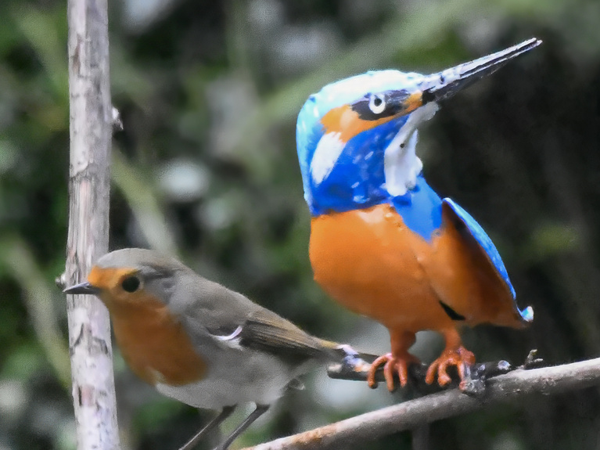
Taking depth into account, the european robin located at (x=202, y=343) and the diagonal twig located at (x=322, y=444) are 8.6 cm apart.
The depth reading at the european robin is 87.6 cm.
